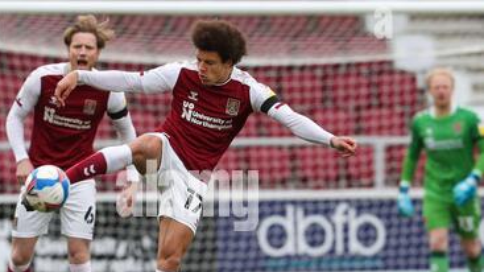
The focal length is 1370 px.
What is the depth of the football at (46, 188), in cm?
732.4
